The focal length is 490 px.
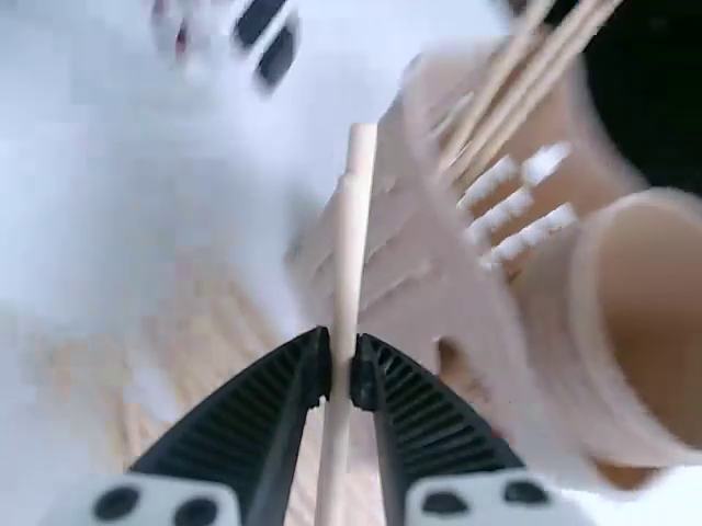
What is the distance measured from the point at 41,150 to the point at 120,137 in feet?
0.13

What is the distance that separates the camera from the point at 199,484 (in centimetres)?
7.5

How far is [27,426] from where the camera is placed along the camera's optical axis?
0.23 m

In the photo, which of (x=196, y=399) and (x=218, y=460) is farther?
(x=196, y=399)

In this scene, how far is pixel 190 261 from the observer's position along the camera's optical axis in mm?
279

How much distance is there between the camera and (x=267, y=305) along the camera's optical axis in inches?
11.24

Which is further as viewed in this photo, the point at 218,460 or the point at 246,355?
the point at 246,355

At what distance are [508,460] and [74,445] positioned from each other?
8.72 inches

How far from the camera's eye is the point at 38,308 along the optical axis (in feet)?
0.80

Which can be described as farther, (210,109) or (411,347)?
(210,109)

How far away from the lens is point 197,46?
0.33 m

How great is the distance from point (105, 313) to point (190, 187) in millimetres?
86

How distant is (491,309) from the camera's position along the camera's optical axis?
17.1 cm

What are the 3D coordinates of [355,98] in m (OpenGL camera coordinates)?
(-0.004, 0.122, -0.365)

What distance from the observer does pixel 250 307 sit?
28.2cm

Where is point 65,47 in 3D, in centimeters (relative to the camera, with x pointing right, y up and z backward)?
(-17.7, 12.9, -29.5)

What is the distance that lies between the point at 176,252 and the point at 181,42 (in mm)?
148
